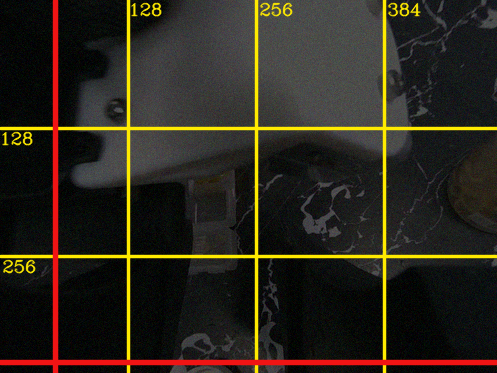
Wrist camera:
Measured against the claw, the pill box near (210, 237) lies left.
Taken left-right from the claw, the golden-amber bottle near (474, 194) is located 13 cm to the right.
